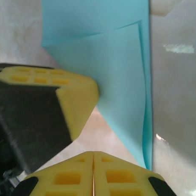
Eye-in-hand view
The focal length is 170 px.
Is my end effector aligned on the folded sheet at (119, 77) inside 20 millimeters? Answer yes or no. No.
